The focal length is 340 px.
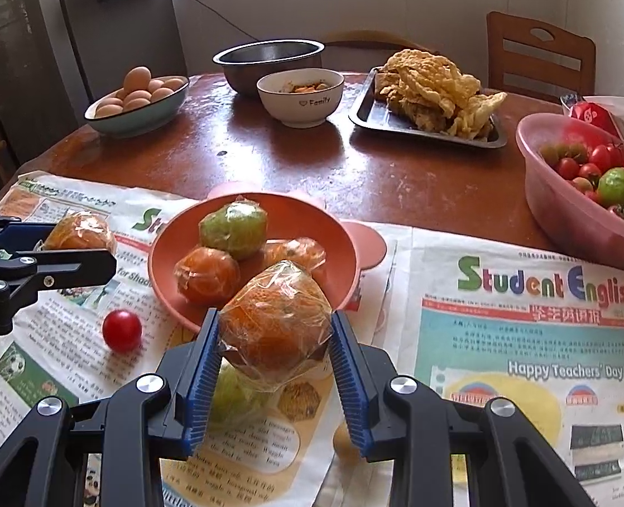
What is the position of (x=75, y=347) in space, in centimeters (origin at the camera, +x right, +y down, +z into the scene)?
(-17.2, 7.3, 20.3)

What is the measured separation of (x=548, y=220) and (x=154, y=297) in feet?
1.106

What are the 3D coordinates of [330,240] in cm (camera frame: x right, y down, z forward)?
(1.4, -0.9, 25.0)

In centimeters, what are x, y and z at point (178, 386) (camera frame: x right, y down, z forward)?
(-3.2, 3.3, 7.5)

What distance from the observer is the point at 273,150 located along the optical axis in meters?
0.387

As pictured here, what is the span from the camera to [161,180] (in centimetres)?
35.6

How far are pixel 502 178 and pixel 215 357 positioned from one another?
0.352m

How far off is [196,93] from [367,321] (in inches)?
21.83

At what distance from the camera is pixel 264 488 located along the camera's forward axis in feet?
0.485

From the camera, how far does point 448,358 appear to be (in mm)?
197

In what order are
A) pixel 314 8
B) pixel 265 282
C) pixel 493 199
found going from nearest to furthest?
pixel 265 282 < pixel 493 199 < pixel 314 8

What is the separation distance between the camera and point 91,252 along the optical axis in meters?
0.136

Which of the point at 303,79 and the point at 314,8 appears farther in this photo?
the point at 314,8

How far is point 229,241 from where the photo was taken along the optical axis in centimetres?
23.1

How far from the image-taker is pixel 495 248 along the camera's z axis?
24.6 centimetres

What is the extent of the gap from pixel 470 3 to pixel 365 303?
122.7 cm

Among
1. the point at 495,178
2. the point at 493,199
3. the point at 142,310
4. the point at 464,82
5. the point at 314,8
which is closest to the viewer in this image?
the point at 142,310

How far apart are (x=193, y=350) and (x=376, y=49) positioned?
1.248 metres

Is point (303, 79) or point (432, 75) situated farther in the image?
point (303, 79)

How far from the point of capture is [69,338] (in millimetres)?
207

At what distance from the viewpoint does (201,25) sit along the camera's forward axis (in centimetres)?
104.6

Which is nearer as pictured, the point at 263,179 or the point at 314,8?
the point at 263,179

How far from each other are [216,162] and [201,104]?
0.739 feet
